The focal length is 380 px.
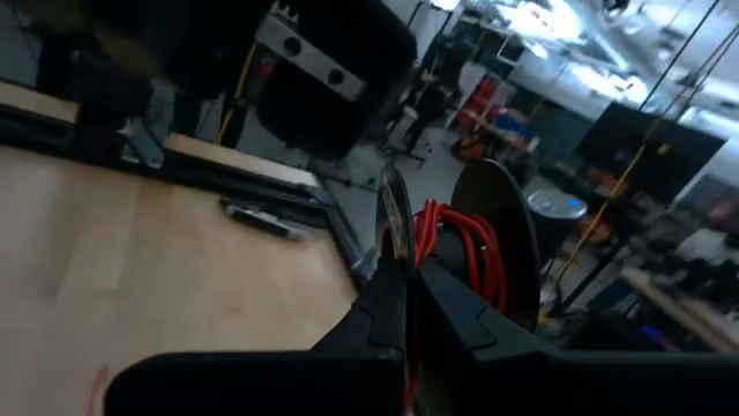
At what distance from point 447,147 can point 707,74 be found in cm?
301.6

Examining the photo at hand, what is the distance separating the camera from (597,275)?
252.0 cm

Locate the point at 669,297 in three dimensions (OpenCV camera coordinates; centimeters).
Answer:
(144.4, 42.7, 181.1)

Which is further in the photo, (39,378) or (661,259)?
(661,259)

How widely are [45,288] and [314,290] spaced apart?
28.6 centimetres

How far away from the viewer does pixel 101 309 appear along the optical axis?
345mm

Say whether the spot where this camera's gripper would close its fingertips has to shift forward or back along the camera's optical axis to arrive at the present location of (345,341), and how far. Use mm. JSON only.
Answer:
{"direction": "back", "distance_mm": 49}

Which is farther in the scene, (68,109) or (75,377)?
(68,109)

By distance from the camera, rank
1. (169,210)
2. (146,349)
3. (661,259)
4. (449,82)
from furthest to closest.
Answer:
(449,82) → (661,259) → (169,210) → (146,349)

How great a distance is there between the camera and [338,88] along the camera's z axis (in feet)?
0.485

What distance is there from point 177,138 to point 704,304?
8.618 feet

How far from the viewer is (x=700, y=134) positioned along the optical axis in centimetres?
190.5

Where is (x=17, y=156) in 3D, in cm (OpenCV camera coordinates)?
(-43.5, -6.5, 45.5)

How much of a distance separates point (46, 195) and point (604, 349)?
6.595 ft

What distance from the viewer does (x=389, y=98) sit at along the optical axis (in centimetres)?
15.7

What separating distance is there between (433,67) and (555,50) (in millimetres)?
2049

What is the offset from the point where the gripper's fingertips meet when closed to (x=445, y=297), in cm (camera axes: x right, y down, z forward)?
(0.4, -0.1, -3.3)

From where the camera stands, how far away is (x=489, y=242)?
5.15 inches

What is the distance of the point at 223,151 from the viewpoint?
71.7cm

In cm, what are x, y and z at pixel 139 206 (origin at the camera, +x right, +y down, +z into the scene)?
(-30.5, -0.5, 48.6)

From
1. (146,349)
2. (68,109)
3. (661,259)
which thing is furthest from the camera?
(661,259)

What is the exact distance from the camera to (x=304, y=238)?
2.023 feet

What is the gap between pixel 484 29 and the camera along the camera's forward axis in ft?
16.904

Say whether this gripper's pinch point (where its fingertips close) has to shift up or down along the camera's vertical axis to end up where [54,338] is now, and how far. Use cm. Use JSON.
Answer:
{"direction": "down", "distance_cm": 8.7}

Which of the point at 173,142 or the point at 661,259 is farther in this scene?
the point at 661,259

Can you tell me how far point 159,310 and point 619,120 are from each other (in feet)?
8.795

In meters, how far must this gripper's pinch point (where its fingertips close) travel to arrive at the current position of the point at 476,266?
0.030
